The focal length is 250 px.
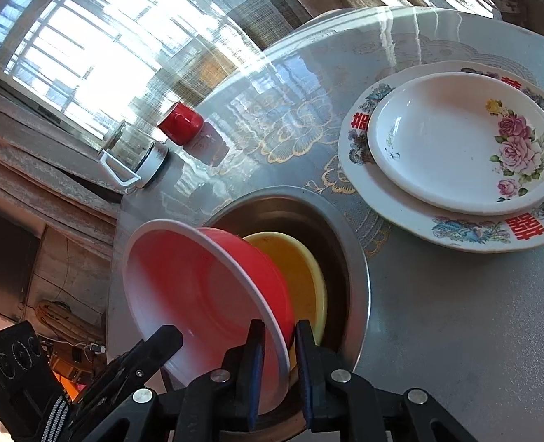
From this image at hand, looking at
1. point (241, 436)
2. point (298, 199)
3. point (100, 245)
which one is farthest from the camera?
point (100, 245)

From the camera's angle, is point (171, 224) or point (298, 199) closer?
point (171, 224)

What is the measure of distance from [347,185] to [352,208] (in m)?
0.026

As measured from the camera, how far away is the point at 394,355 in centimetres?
12.3

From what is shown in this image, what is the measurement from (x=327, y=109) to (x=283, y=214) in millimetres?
196

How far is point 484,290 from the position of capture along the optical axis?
107 mm

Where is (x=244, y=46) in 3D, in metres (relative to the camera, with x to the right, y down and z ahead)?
(-0.119, -0.745, 0.882)

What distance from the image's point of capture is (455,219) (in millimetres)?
113

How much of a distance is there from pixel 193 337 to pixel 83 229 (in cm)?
122.1

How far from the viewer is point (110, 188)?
91.6cm

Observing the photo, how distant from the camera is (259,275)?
0.335 feet

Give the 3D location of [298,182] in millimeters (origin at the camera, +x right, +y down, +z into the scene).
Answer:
(26, -39, 255)

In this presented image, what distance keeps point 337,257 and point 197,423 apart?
0.105m

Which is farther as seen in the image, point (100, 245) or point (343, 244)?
point (100, 245)

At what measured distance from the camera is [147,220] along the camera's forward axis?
1.584ft

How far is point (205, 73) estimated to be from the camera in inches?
36.07

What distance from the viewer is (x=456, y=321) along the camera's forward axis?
11.0 cm

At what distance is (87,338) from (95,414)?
1970 mm

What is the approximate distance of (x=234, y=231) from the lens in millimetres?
197

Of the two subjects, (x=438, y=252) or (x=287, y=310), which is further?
(x=438, y=252)

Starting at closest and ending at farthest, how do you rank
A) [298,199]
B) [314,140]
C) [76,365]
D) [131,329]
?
[298,199] → [314,140] → [131,329] → [76,365]

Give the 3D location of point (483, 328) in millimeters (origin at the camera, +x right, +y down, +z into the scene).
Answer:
(122, 56, 97)

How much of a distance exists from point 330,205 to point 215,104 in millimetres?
588
